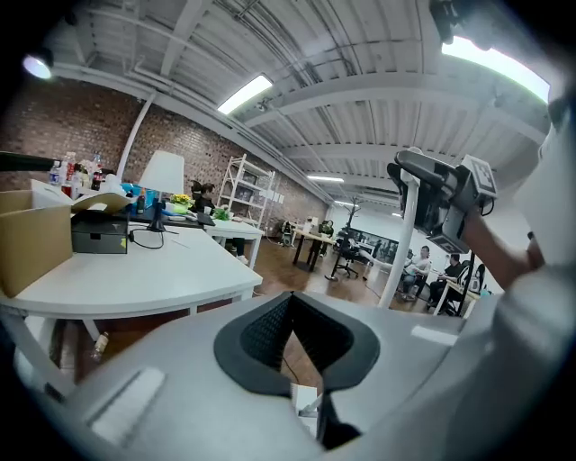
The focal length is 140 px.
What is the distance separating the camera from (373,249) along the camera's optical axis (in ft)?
14.96

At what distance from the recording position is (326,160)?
3974 mm

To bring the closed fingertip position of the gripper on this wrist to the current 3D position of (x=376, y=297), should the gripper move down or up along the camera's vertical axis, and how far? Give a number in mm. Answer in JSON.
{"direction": "down", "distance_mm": 1318}

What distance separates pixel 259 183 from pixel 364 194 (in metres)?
3.73

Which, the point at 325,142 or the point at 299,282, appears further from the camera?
the point at 325,142

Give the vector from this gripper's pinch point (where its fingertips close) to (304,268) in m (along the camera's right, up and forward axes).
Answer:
(0.338, -0.872, 2.712)

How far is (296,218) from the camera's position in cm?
576.0

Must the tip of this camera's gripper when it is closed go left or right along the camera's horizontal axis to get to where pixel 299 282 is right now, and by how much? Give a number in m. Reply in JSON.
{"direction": "right", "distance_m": 0.170}

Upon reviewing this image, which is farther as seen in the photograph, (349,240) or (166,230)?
(349,240)

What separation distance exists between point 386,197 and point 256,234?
16.033 feet

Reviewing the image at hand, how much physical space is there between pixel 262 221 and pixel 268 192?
1201mm

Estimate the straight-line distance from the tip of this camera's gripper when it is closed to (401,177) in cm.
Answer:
24.8

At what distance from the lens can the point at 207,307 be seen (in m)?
1.03

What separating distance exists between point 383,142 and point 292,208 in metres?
3.81

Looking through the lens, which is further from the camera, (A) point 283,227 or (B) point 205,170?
(A) point 283,227

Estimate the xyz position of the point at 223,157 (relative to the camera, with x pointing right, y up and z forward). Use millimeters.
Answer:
(-1538, 1629, 2853)

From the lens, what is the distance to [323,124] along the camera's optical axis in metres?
2.41

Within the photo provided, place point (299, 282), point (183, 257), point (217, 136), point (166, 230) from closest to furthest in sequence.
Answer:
point (183, 257)
point (166, 230)
point (299, 282)
point (217, 136)

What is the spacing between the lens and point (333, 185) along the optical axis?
527.1 centimetres

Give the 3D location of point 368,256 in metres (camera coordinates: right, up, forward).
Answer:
(1.882, -0.720, 2.891)

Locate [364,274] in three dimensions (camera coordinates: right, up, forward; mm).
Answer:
(2226, -1417, 3535)

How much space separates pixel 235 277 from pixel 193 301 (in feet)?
0.49

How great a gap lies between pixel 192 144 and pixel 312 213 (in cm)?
487.3

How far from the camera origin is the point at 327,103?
1.49 metres

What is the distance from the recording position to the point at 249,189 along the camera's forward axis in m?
3.65

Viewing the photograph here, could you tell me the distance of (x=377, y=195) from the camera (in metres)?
4.36

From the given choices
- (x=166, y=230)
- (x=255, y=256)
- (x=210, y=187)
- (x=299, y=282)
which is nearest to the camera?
(x=166, y=230)
